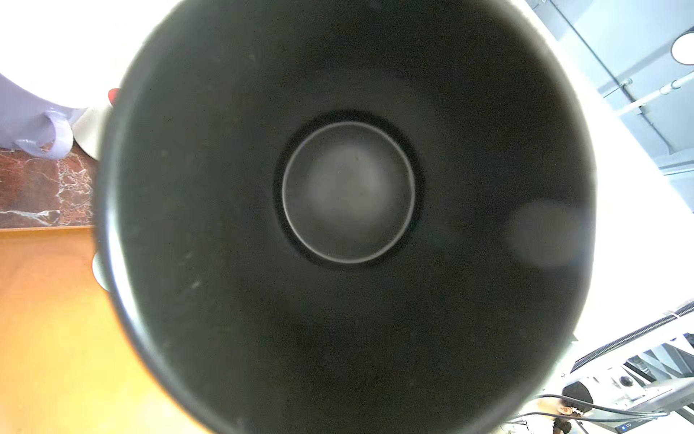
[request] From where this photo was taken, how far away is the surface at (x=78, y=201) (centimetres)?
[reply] It's about 30.6cm away.
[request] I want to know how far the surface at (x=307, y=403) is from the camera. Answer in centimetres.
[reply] I'd estimate 6.2cm.
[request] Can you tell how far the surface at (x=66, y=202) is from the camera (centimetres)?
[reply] Depth: 29.5cm.
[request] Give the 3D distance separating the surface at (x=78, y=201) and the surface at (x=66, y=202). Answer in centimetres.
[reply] Looks like 1.2cm.
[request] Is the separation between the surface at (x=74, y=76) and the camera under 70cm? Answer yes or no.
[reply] Yes.
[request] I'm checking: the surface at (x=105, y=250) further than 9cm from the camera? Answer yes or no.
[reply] No.
